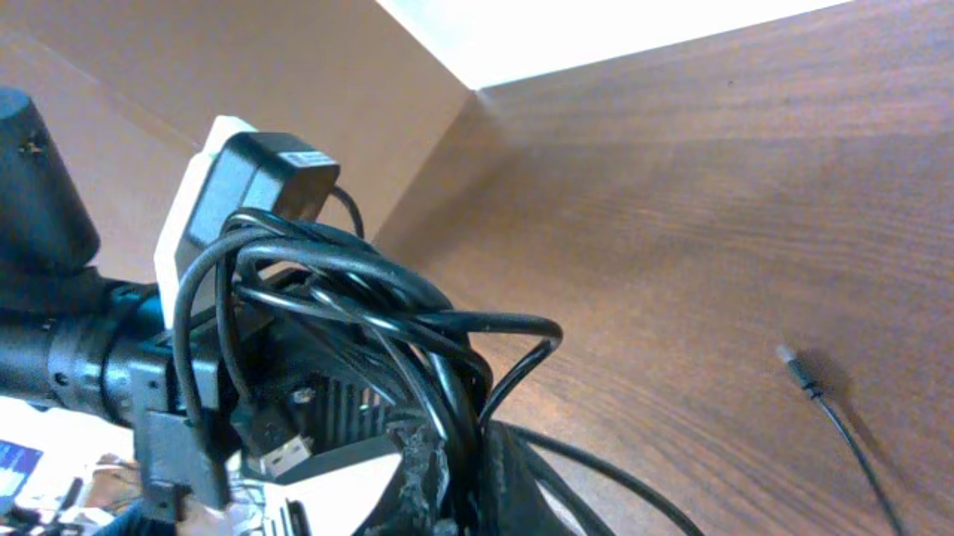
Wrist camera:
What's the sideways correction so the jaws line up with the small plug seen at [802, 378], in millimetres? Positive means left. -195
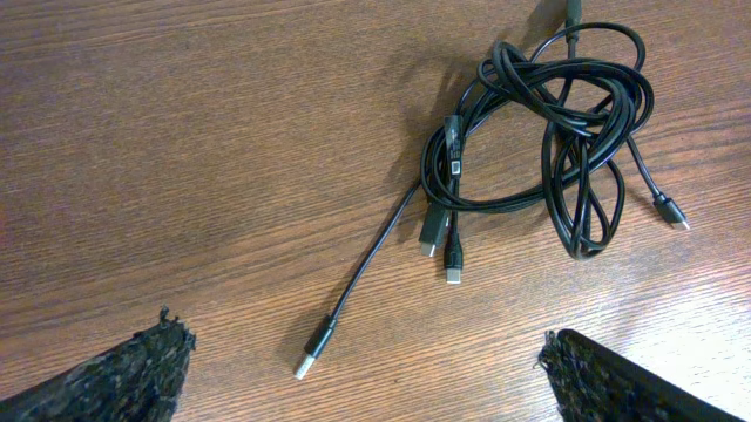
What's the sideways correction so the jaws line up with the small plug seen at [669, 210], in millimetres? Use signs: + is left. -177
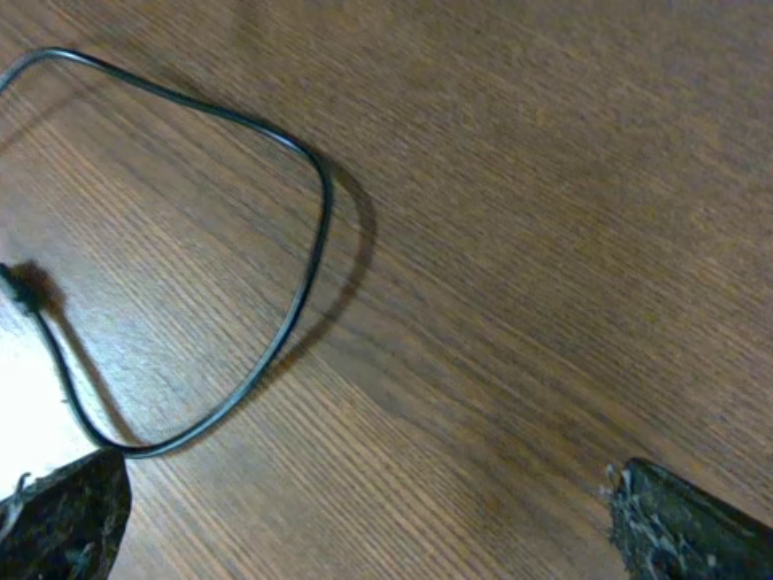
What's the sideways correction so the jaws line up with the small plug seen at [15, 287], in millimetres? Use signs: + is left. 125
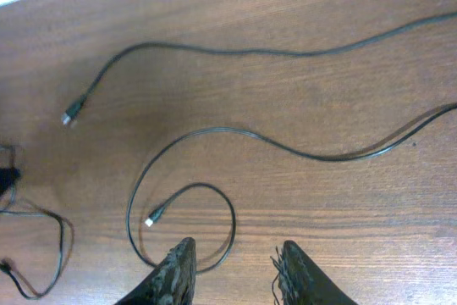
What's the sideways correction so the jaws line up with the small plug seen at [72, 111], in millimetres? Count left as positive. 247
